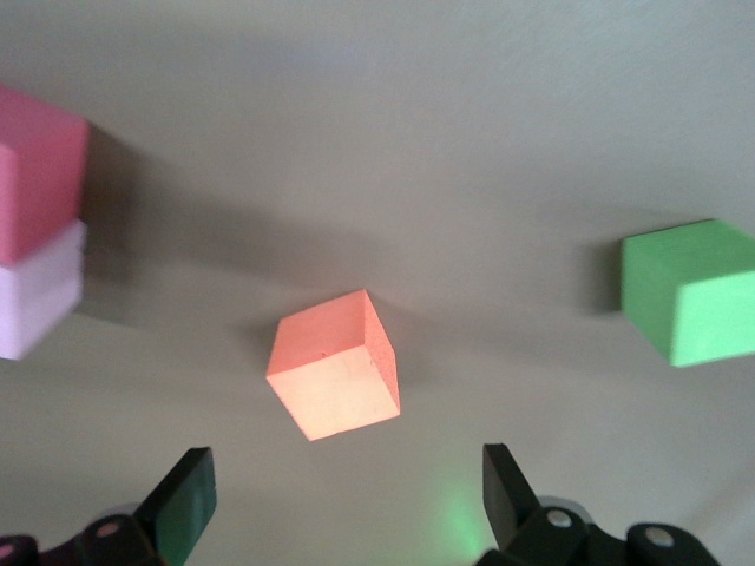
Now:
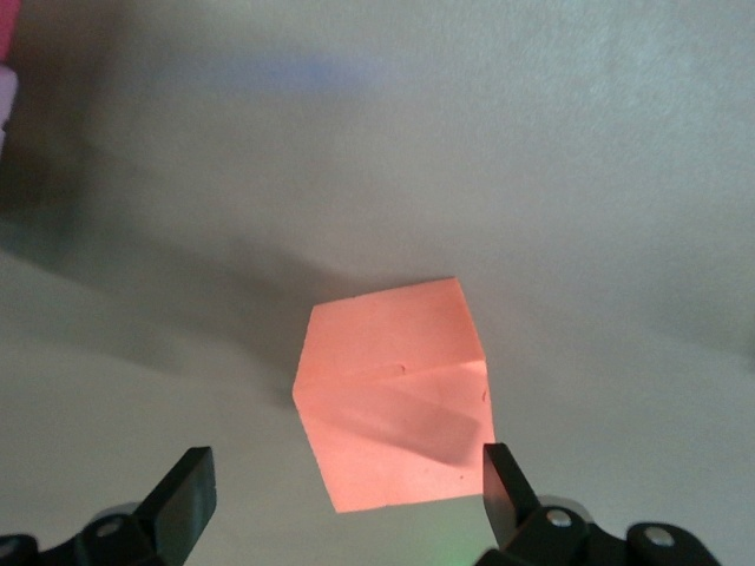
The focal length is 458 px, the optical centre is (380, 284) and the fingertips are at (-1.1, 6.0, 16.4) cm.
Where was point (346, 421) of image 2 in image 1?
[301, 389]
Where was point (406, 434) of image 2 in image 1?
[336, 391]
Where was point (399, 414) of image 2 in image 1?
[329, 381]
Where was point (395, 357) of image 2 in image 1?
[320, 348]
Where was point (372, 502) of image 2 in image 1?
[328, 432]
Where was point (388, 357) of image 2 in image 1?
[316, 348]
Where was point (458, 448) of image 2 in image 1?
[366, 395]
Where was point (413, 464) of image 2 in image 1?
[345, 407]
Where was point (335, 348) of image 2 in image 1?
[289, 346]
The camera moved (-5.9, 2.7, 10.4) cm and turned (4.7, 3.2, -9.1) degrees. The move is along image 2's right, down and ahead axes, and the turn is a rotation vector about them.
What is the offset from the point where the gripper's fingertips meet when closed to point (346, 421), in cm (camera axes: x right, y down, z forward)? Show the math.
Match in image 1: (301, 389)
Lens distortion: small
Corrected for the turn = (301, 389) rotated by (-4.7, -3.2, 9.1) degrees = (253, 414)
Disparity in x = 253 − 346 = -93 px
Pixels from centre = 253 − 380 = -127 px
Depth = (focal length × move right − pixels from centre × move ahead) ÷ disparity = (458 × (-5.9) − (-127) × 10.4) ÷ (-93) = (-2702.2 − (-1320.8)) ÷ (-93) = -1381.4 ÷ (-93) = 14.9 cm
Right of the camera = (x − centre x) × depth ÷ focal length = (346 − 380) × 14.9 ÷ 458 = -1.1 cm
Down from the camera = (y − centre y) × depth ÷ focal length = (421 − 284) × 14.9 ÷ 458 = 4.5 cm
From the fingertips = (right, down, depth) − fingertips = (-1.1, 4.5, 14.9) − (-1.1, 6.0, 16.4) = (0.0, -1.5, -1.5) cm
Would closing now pinch that exact spot? maybe
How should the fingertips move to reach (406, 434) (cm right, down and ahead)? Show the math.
Match in image 1: (336, 391)
Lens distortion: small
Corrected for the turn = (336, 391) rotated by (-4.7, -3.2, 9.1) degrees = (289, 422)
Disparity in x = 289 − 406 = -117 px
Pixels from centre = 289 − 380 = -91 px
Depth = (focal length × move right − pixels from centre × move ahead) ÷ disparity = (458 × (-5.9) − (-91) × 10.4) ÷ (-117) = (-2702.2 − (-946.4)) ÷ (-117) = -1755.8 ÷ (-117) = 15.0 cm
Right of the camera = (x − centre x) × depth ÷ focal length = (406 − 380) × 15.0 ÷ 458 = 0.9 cm
Down from the camera = (y − centre y) × depth ÷ focal length = (434 − 284) × 15.0 ÷ 458 = 4.9 cm
From the fingertips = (right, down, depth) − fingertips = (0.9, 4.9, 15.0) − (-1.1, 6.0, 16.4) = (2.0, -1.1, -1.4) cm
Would closing now pinch that exact spot? maybe
